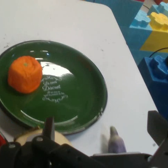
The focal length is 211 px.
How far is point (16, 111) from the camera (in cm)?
37.0
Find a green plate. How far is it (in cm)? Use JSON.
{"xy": [88, 105], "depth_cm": 42.8}
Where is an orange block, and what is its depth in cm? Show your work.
Pixel: (24, 74)
Edges: (21, 92), (28, 55)
Span in the image = sqrt((28 - 21)**2 + (92 - 55)**2) = 38 px
Actual span ~ 7.2 cm
Distance from the camera = focal length * actual span / span in the image = 211 * 7.2 / 38 = 40.0 cm
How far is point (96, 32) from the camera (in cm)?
60.2
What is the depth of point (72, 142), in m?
0.369
